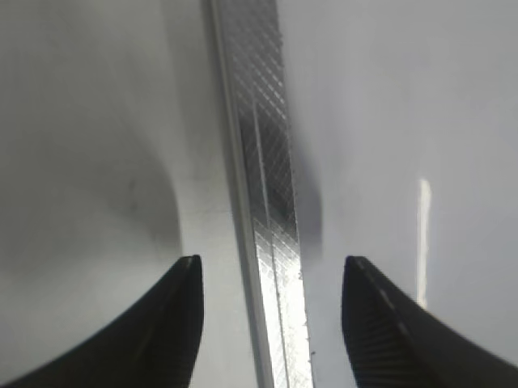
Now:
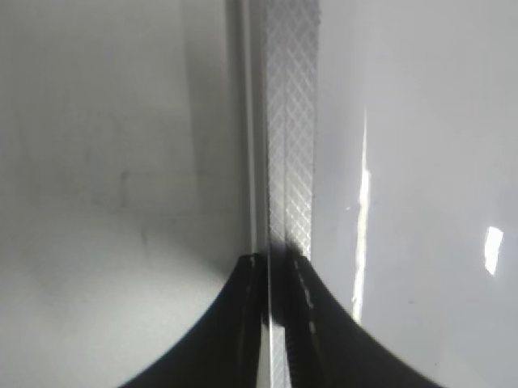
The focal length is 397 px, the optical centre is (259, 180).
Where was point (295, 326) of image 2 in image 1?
on the gripper
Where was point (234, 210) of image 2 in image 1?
[228, 209]
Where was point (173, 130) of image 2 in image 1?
[169, 142]
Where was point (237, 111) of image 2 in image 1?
[223, 124]
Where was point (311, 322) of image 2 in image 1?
on the gripper
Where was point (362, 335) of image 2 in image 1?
on the gripper
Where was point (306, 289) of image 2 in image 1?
on the gripper
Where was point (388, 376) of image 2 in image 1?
on the gripper
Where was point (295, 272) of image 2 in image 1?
on the gripper
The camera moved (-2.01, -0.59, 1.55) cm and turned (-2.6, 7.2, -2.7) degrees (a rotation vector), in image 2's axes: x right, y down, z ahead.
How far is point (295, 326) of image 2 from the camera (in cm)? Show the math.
In image 1: it moves with the camera, so can't triangulate
Depth by eye ≈ 9.6 cm
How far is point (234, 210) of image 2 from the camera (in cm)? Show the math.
In image 1: (228, 209)
Lens distortion: small
With the camera's turn undone = (228, 209) rotated by (2.6, -7.2, 2.7) degrees = (176, 189)
Shift in x = 176 - 234 = -58 px
Pixels from centre = 176 - 259 = -83 px
Depth = (focal length × move right - pixels from centre × move ahead) / shift = (397 × (-2.01) - (-83) × 1.55) / (-58) = (-797.97 - (-128.65)) / (-58) = -669.32 / (-58) = 11.5 cm
